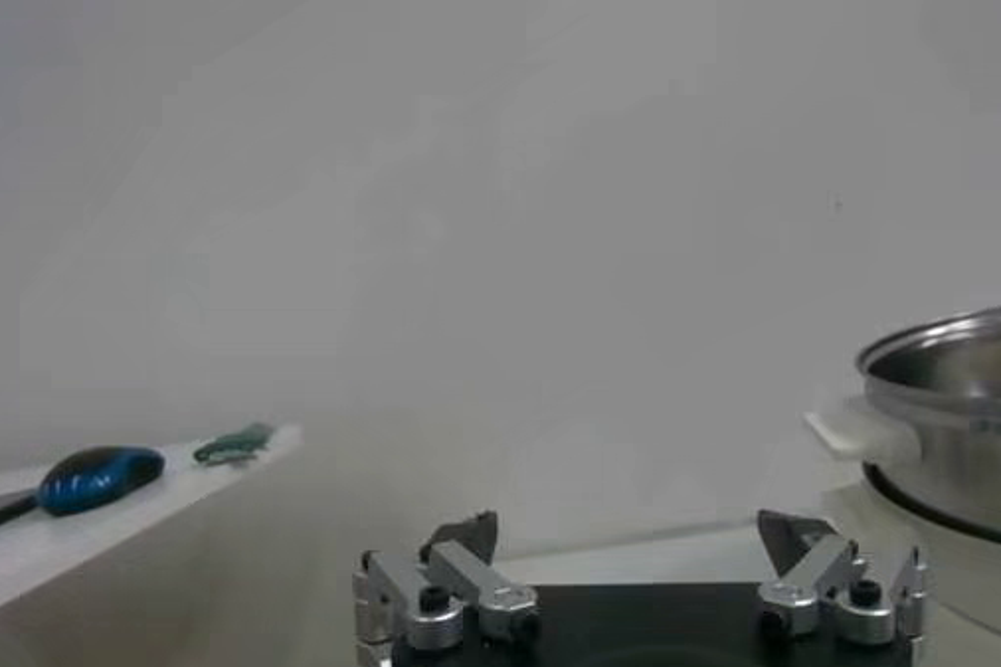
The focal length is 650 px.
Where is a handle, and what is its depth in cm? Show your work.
Pixel: (859, 434)
Opposite edges: (812, 430), (912, 430)
Size in pixels = 912 - 812 = 100 px
Real size ≈ 5.6 cm
Depth = focal length · real size / size in pixels = 650 · 5.6 / 100 = 36.4 cm
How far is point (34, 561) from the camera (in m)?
0.38
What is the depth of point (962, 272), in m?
0.66
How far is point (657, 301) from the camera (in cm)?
68.1
